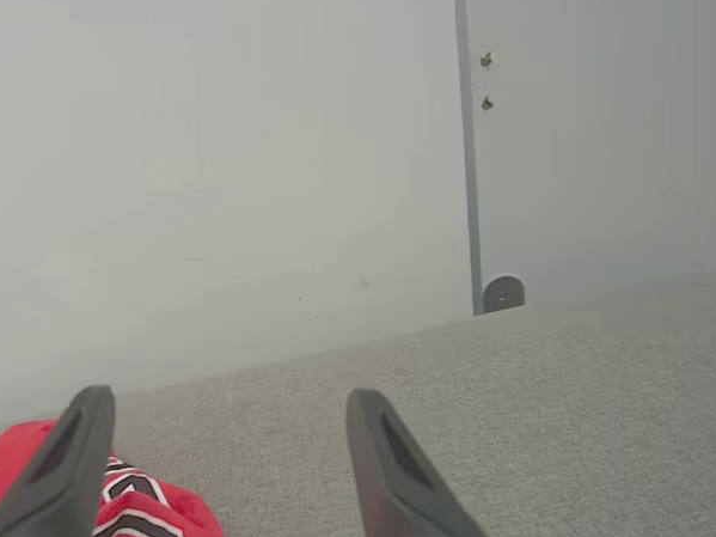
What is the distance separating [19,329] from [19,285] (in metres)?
0.045

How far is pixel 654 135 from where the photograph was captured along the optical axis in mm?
638

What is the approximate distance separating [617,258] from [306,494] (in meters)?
0.515

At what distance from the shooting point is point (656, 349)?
13.52 inches

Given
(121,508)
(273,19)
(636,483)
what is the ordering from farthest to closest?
1. (273,19)
2. (636,483)
3. (121,508)

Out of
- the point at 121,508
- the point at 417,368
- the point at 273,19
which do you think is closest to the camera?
the point at 121,508

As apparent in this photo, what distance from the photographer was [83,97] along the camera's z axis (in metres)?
0.445

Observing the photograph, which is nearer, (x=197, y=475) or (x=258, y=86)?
(x=197, y=475)

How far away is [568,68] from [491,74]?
0.070m

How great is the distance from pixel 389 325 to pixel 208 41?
30.8cm

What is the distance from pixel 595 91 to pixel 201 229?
0.383m

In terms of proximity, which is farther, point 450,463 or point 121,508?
point 450,463

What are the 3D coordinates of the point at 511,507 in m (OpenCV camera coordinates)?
(0.058, 0.093, 0.244)

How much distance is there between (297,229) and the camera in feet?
1.763

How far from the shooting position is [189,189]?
1.631 ft

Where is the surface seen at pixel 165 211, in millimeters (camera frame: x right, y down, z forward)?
(-166, -50, 497)

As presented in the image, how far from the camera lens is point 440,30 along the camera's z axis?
0.509 metres

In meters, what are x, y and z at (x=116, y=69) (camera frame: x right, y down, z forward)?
(-0.189, -0.158, 0.447)

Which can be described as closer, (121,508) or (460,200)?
(121,508)

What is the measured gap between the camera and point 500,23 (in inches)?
22.24

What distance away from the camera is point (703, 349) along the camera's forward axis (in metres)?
0.340

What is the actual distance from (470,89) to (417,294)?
190 mm

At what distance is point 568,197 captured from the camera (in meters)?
0.641
